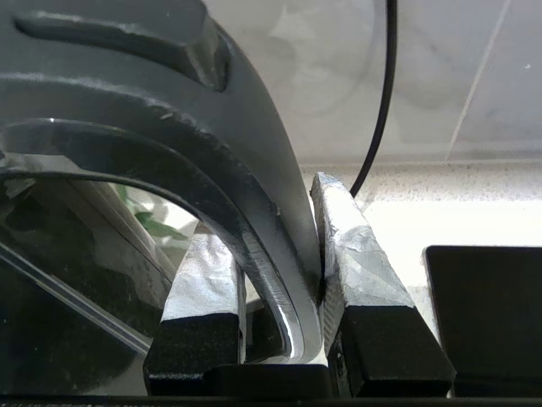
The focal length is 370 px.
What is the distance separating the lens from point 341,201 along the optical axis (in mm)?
109

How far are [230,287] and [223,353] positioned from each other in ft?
0.06

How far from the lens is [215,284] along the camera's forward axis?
3.37 inches

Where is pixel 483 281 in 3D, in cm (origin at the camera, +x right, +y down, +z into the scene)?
(18.9, 7.0, 34.1)

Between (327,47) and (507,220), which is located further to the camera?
(507,220)

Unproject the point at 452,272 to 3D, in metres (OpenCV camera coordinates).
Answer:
(0.166, 0.063, 0.350)

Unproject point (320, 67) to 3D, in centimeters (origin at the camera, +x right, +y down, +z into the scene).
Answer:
(4.0, -11.2, 30.7)

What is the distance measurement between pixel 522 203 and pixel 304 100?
0.24m

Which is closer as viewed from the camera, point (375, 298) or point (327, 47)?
point (375, 298)

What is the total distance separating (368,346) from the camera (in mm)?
71

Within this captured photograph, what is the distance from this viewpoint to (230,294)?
0.08 meters

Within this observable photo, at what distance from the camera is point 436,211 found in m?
0.39

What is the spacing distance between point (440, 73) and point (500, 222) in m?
0.17

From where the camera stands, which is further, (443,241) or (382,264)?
(443,241)

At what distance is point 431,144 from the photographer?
0.36 m

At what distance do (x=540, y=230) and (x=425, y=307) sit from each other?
0.461 feet

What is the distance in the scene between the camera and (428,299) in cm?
33.9

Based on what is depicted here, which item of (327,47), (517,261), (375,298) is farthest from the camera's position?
(517,261)

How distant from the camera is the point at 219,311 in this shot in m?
0.08

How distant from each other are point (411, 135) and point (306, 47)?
134 millimetres

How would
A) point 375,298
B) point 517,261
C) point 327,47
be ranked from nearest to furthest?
point 375,298 → point 327,47 → point 517,261

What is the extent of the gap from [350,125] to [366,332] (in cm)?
30.1

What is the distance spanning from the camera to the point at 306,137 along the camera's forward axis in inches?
14.46
